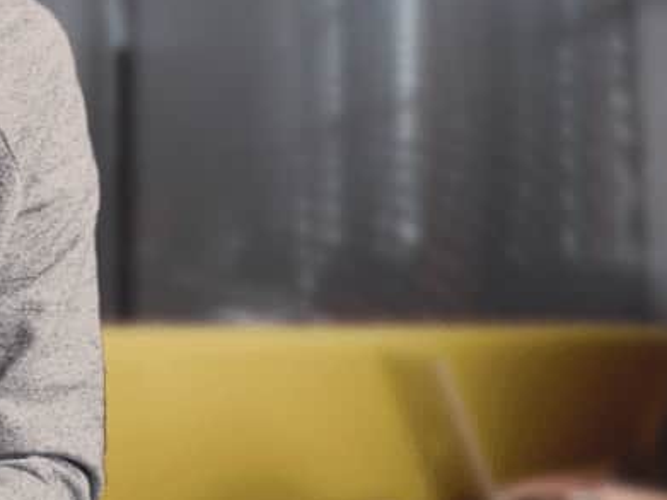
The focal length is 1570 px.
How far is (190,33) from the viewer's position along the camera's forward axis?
7.07ft

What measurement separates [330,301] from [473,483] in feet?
1.45

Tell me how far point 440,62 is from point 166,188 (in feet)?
1.40

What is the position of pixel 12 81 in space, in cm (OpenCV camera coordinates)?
(-19, -10, 93)

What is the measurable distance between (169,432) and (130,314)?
28 cm

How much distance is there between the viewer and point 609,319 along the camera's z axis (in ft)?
7.07

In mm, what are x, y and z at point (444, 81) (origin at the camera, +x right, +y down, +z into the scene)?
(153, -237, 2220)

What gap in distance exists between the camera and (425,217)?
2200 mm

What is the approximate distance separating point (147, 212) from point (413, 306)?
1.27 ft

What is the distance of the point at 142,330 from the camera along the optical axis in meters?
1.91

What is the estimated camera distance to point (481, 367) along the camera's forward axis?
2001 millimetres

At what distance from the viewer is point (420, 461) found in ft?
6.21

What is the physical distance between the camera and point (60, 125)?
3.12 feet

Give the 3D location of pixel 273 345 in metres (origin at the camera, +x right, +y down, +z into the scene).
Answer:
(-0.07, 0.11, 1.91)

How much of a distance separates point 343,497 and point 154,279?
41 centimetres

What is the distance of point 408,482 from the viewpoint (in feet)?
6.22

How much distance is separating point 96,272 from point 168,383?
2.95 feet

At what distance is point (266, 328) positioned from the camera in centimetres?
202
